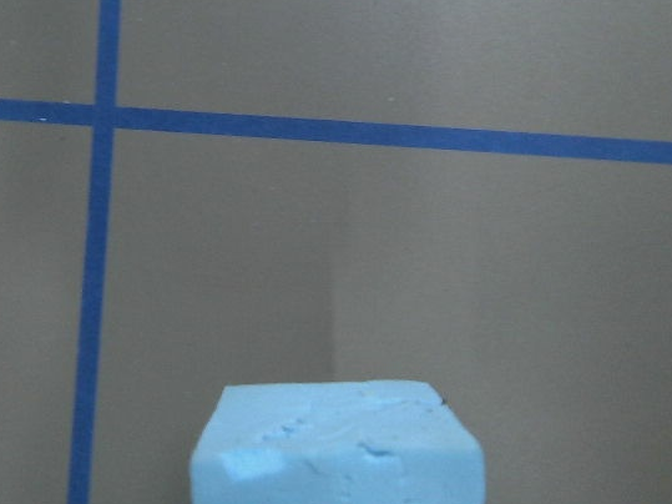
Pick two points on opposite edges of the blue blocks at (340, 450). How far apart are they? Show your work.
Physical size ≈ 7.8 cm
Endpoints: (193, 450), (481, 450)
Size in the image = 481 − 193 = 288 px
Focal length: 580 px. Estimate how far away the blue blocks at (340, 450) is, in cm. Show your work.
Distance = focal length × physical size ÷ size in the image = 580 × 7.8 ÷ 288 = 15.7 cm
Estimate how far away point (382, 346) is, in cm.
25.6
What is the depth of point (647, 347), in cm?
25.2
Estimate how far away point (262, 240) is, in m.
0.260
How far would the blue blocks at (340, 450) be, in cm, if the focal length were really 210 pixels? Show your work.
Distance = focal length × physical size ÷ size in the image = 210 × 7.8 ÷ 288 = 5.7 cm
